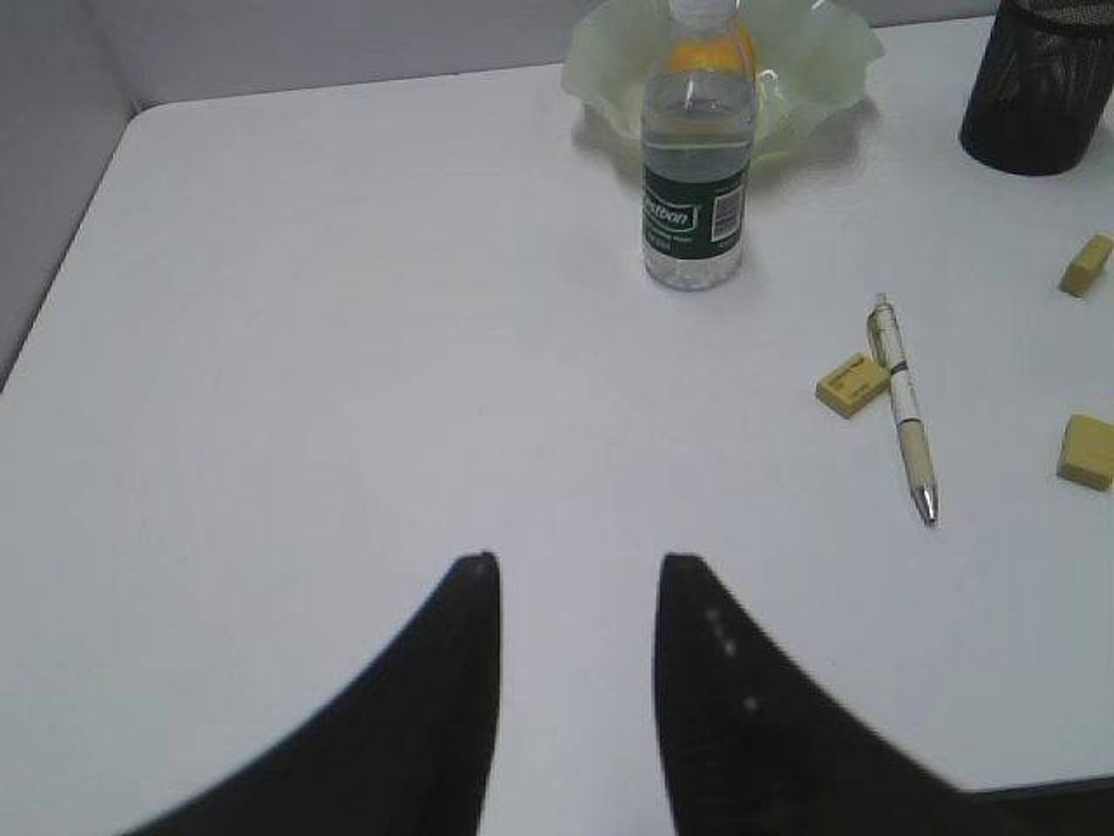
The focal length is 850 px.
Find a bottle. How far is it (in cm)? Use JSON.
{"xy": [697, 166], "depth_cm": 44.3}
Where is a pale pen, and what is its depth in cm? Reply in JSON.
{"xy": [905, 410], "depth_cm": 43.3}
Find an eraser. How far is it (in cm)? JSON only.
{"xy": [852, 385], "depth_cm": 43.5}
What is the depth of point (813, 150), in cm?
58.8
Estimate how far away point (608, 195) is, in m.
0.57
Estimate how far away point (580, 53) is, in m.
0.60
